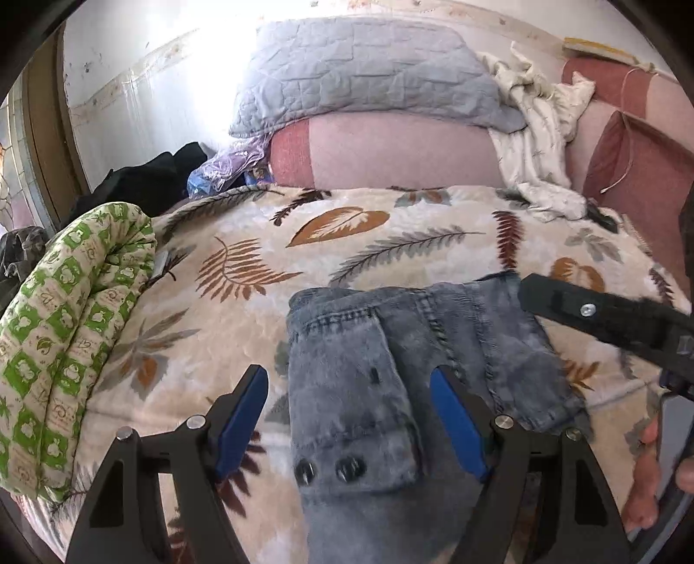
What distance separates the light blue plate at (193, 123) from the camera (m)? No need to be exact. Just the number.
no light blue plate in this image

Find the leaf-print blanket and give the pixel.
(243, 277)

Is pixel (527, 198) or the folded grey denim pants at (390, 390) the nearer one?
folded grey denim pants at (390, 390)

